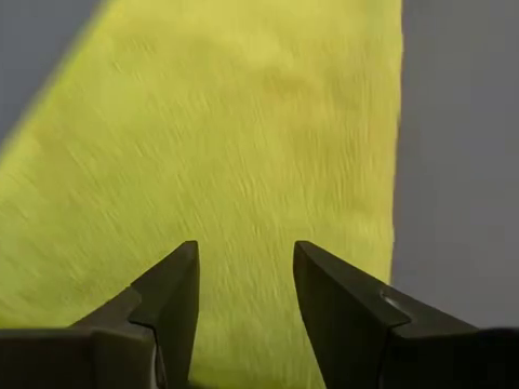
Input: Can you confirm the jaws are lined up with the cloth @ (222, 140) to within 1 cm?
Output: No.
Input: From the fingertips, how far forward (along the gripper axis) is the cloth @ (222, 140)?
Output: Approximately 56 mm.
